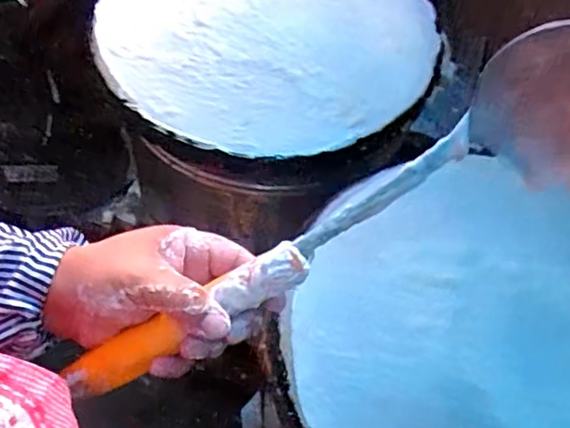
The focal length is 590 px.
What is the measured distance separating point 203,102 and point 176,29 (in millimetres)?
108

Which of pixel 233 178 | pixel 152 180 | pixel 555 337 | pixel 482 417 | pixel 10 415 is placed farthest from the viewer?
pixel 152 180

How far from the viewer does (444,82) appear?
2.264 ft

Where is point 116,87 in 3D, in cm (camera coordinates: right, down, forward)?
(-17.8, -13.0, 62.5)

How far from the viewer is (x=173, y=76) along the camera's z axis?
0.631m

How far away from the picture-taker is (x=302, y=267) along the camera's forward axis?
313 millimetres

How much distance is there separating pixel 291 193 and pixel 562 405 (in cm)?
33.7

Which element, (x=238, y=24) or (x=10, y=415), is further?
(x=238, y=24)

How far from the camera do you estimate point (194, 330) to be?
0.991 ft

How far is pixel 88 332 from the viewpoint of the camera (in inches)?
12.34

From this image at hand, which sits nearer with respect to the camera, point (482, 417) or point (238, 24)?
point (482, 417)

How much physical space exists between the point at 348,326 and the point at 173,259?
0.663ft

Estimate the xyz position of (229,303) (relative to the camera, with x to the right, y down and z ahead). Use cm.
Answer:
(-3.0, 4.9, 31.2)

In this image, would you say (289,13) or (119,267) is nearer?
(119,267)

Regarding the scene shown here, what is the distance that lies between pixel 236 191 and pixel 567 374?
1.220 ft

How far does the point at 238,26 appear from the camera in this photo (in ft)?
2.200

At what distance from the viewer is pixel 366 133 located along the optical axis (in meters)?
0.622

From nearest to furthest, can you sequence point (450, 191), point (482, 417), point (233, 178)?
point (482, 417) < point (450, 191) < point (233, 178)

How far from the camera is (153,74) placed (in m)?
0.637

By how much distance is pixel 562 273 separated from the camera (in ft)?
1.722

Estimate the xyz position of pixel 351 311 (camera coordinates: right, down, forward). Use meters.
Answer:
(0.053, 0.081, 0.484)

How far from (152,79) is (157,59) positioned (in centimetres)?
2.8

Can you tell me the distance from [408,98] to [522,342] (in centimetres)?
28.1
